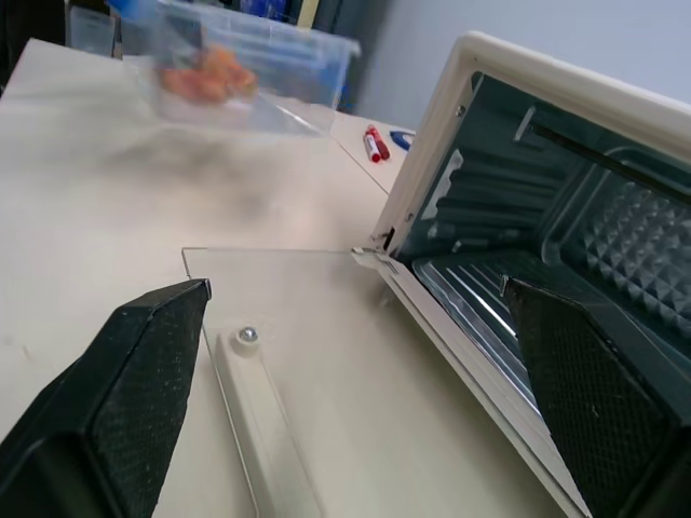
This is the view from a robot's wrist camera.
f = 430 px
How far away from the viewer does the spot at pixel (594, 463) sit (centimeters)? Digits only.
6.8
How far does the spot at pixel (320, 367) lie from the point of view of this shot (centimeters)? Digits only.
25.9
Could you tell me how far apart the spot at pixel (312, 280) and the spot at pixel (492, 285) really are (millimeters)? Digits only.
142
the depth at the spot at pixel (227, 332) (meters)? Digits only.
0.250
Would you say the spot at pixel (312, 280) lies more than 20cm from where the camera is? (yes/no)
yes
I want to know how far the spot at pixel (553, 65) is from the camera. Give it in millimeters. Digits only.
215
